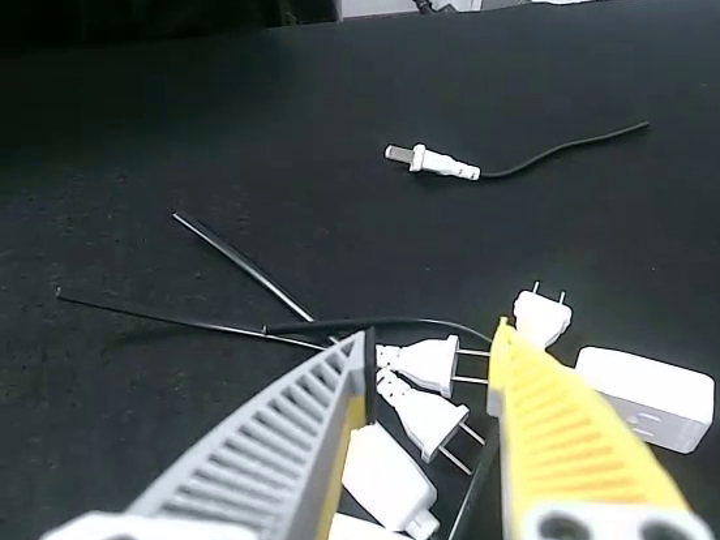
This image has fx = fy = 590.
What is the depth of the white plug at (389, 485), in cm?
20.6
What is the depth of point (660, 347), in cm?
27.1
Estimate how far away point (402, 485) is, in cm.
20.4
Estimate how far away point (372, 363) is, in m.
0.119
